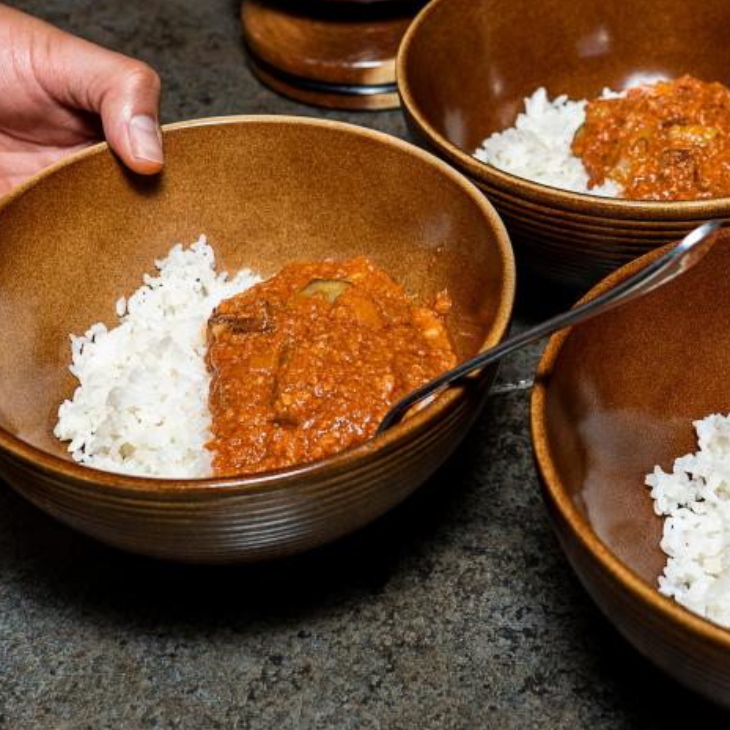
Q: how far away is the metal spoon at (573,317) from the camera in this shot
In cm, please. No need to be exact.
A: Roughly 58 cm.
